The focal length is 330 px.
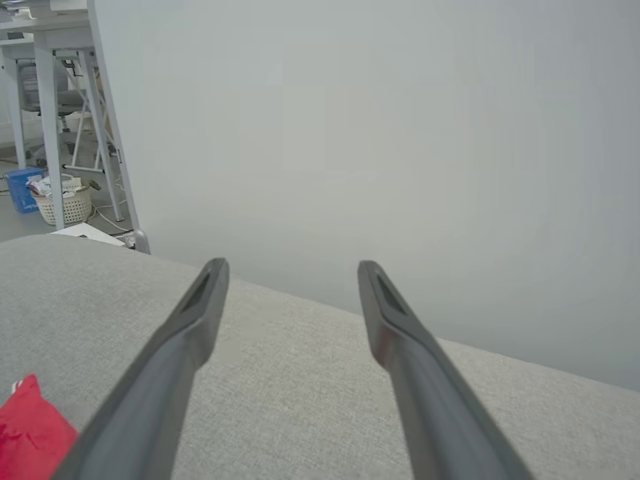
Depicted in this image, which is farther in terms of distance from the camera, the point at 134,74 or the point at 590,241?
the point at 134,74

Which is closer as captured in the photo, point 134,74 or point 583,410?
point 583,410

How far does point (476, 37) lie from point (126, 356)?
21.18 inches

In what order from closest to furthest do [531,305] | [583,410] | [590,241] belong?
[583,410], [590,241], [531,305]

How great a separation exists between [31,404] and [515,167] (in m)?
0.570

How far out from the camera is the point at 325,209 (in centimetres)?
58.9

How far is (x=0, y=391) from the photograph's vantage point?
0.256 metres

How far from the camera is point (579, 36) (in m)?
0.378

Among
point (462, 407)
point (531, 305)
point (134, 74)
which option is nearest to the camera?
point (462, 407)

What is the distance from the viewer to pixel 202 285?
3.76 inches

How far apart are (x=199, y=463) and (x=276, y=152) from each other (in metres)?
0.474

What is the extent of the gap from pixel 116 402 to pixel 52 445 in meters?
0.236

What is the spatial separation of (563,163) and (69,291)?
0.651 metres

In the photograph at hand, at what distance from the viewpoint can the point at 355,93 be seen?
49.0cm

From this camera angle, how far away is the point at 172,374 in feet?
0.230

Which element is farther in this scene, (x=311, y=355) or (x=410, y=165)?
(x=410, y=165)

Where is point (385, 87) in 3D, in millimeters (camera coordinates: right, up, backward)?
(91, 216, -472)

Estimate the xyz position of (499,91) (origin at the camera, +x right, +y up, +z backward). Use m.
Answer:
(0.220, 0.185, -0.427)

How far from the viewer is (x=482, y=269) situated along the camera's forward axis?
0.530m

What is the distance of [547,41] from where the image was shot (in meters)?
0.390

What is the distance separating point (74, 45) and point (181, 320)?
1.189 metres

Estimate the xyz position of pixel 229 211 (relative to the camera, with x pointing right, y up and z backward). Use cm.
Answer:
(-19.3, 6.2, -68.1)

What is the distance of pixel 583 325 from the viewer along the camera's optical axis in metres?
0.507
